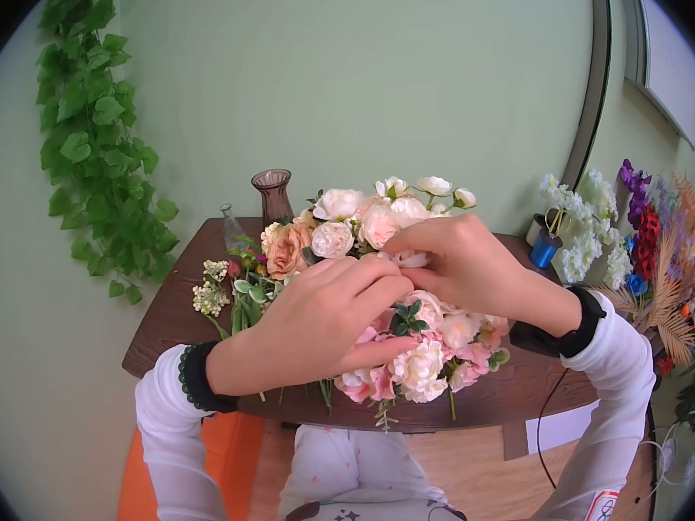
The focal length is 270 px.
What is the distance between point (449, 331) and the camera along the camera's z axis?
20.8cm

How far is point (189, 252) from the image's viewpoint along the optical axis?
0.731 metres

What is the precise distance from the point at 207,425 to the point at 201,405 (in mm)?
723

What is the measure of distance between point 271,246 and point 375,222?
0.374ft

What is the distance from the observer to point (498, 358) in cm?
26.1

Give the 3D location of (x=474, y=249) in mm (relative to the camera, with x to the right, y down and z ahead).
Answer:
(86, -8, 166)

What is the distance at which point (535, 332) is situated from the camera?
0.634 feet

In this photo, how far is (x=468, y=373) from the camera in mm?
225

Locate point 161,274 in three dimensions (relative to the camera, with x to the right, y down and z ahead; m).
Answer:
(-0.577, 0.035, 0.684)

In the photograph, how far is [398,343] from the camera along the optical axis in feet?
0.583

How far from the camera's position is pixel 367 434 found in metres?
0.512

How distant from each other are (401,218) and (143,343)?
62.7cm

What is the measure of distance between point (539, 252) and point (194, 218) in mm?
1163

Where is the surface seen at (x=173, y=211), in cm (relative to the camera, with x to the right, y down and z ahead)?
(-50.0, -14.7, 64.4)

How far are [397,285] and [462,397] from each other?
0.387 metres

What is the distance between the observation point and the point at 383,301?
0.571 ft

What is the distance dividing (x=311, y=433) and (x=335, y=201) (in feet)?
1.797

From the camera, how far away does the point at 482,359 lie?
236 mm
